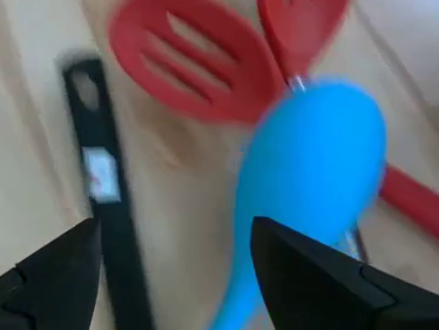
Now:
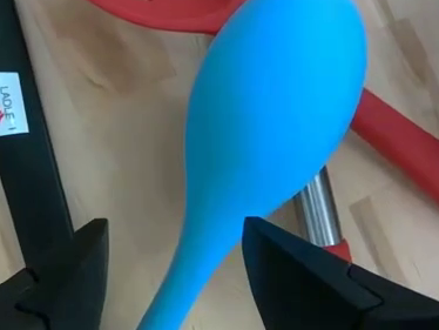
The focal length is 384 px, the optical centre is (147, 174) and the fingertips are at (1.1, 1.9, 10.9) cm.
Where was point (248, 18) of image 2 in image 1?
[280, 115]
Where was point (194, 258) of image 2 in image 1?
[237, 300]
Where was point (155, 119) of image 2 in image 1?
[213, 192]
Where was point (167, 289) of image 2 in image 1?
[216, 327]
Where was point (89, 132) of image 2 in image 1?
[161, 201]
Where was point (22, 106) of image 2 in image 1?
[112, 177]
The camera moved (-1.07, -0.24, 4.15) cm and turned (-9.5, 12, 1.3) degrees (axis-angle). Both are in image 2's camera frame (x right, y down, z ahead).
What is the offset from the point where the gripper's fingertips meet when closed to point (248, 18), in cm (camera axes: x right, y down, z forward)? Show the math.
In image 1: (280, 115)
Lens distortion: small
Corrected for the turn = (280, 115) rotated by (9.5, -12, -1.3) degrees = (196, 50)
Disparity in x = 196 - 248 = -52 px
Pixels from centre = 196 - 147 = 49 px
Depth = (focal length * move right - pixels from centre * move ahead) / disparity = (384 * (-1.07) - 49 * 4.15) / (-52) = (-410.88 - 203.35) / (-52) = -614.23 / (-52) = 11.8 cm
Right of the camera = (x - centre x) * depth / focal length = (248 - 147) * 11.8 / 384 = 3.1 cm
Down from the camera = (y - centre y) * depth / focal length = (18 - 174) * 11.8 / 384 = -4.8 cm
From the fingertips = (right, down, depth) - fingertips = (3.1, -4.8, 11.8) - (1.1, 1.9, 10.9) = (2.0, -6.7, 0.9) cm
Is that point where the fingertips would close? no
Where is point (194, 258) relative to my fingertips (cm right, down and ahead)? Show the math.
In image 1: (237, 300)
Lens distortion: small
Corrected for the turn = (237, 300) rotated by (9.5, -12, -1.3) degrees = (155, 229)
Disparity in x = 155 - 194 = -39 px
Pixels from centre = 155 - 147 = 8 px
Depth = (focal length * move right - pixels from centre * move ahead) / disparity = (384 * (-1.07) - 8 * 4.15) / (-39) = (-410.88 - 33.2) / (-39) = -444.08 / (-39) = 11.4 cm
Right of the camera = (x - centre x) * depth / focal length = (194 - 147) * 11.4 / 384 = 1.4 cm
Down from the camera = (y - centre y) * depth / focal length = (258 - 174) * 11.4 / 384 = 2.5 cm
From the fingertips = (right, down, depth) - fingertips = (1.4, 2.5, 11.4) - (1.1, 1.9, 10.9) = (0.3, 0.6, 0.5) cm
Is that point where the fingertips would close? yes
